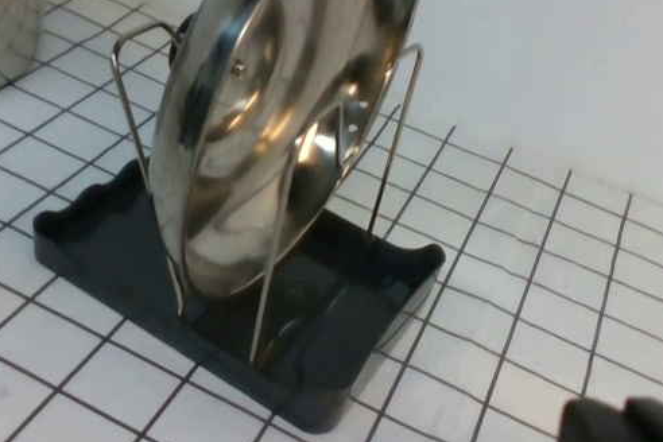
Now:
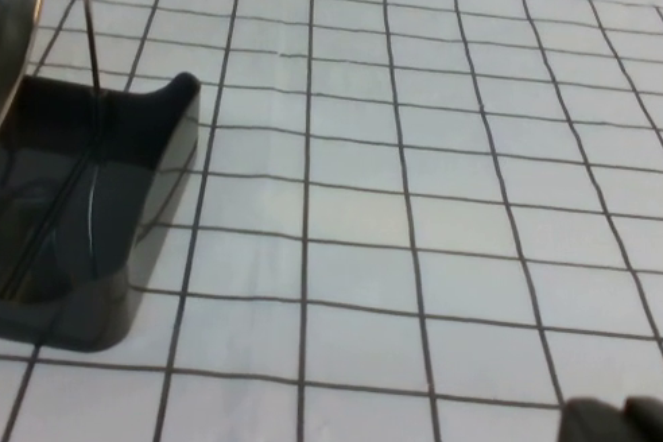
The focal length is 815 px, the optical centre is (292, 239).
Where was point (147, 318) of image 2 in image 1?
[351, 422]
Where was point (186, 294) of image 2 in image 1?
[383, 414]
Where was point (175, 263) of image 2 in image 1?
[382, 387]
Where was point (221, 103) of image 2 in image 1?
[456, 266]
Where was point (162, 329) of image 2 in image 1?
[359, 434]
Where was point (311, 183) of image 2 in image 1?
[506, 360]
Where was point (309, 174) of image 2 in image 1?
[506, 351]
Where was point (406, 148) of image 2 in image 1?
[596, 356]
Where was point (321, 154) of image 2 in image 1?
[522, 337]
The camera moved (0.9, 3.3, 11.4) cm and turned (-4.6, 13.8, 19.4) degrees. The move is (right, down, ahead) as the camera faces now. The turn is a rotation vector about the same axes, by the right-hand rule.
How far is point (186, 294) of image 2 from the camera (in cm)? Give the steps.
Match in image 1: (383, 414)
Lens distortion: small
Without the rotation = (383, 414) rotated by (4.6, -13.8, -19.4) degrees = (231, 340)
Disparity in y = 340 - 294 = 46 px
Pixels from centre = 340 - 239 = 101 px
Depth = (focal length * move down - pixels from centre * move ahead) / disparity = (815 * 3.3 - 101 * 11.4) / 46 = (2689.5 - 1151.4) / 46 = 1538.1 / 46 = 33.4 cm
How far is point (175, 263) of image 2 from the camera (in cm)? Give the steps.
Match in image 1: (382, 387)
Lens distortion: small
Without the rotation = (382, 387) rotated by (4.6, -13.8, -19.4) degrees = (221, 316)
Disparity in y = 316 - 263 = 53 px
Pixels from centre = 316 - 239 = 77 px
Depth = (focal length * move down - pixels from centre * move ahead) / disparity = (815 * 3.3 - 77 * 11.4) / 53 = (2689.5 - 877.8) / 53 = 1811.7 / 53 = 34.2 cm
